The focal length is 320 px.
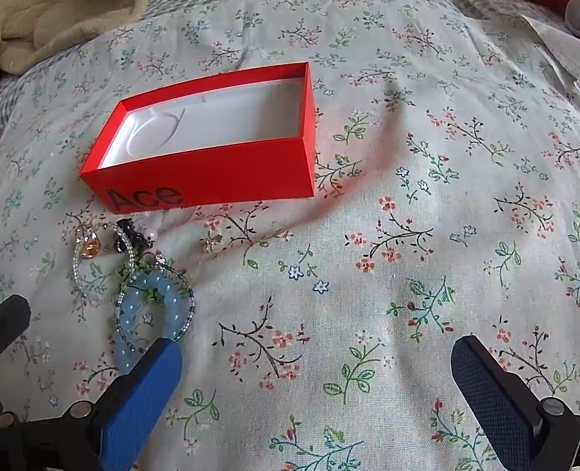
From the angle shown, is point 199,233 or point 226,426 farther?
point 199,233

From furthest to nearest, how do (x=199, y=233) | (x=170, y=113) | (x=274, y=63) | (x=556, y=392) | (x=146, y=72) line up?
(x=146, y=72), (x=274, y=63), (x=170, y=113), (x=199, y=233), (x=556, y=392)

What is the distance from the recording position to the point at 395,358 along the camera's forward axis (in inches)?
6.48

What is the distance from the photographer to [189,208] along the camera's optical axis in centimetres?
24.2

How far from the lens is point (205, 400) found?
0.16 meters

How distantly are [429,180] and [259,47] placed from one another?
30.4 cm

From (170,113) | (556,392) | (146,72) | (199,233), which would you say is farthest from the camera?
(146,72)

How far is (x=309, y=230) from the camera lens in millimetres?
200

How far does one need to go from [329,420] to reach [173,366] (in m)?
0.09

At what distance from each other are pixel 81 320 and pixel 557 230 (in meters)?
0.37

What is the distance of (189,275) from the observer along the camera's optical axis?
0.675ft

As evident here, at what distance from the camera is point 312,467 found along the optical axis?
0.13 m

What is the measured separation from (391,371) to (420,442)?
44 millimetres

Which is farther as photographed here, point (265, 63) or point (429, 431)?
point (265, 63)

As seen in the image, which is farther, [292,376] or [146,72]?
[146,72]

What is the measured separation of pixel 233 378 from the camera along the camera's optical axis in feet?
0.54

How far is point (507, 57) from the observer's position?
0.32m

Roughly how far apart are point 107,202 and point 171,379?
0.20 metres

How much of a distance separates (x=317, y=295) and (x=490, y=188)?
15.7 cm

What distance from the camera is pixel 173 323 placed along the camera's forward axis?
18.8 centimetres

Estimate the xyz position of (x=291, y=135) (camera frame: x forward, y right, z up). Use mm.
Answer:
(206, 0, 66)

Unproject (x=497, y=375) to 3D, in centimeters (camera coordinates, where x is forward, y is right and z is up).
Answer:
(7.1, 5.8, -3.9)

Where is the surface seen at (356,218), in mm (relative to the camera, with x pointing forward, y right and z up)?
(204, 42, 11)
